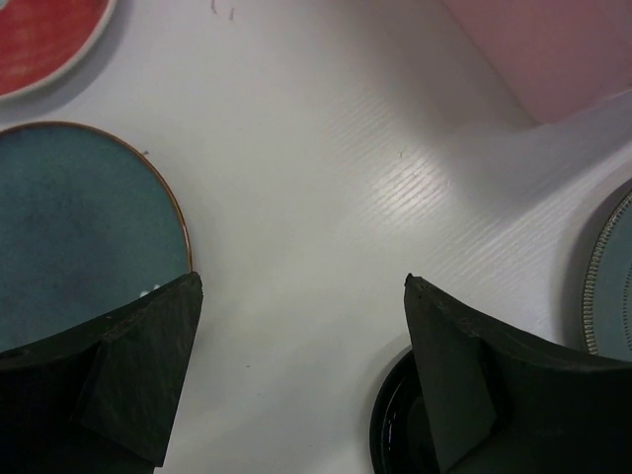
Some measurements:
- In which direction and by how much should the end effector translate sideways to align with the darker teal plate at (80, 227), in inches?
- 6.7 in to the left
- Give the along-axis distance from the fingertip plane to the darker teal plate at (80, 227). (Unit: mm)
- about 108 mm
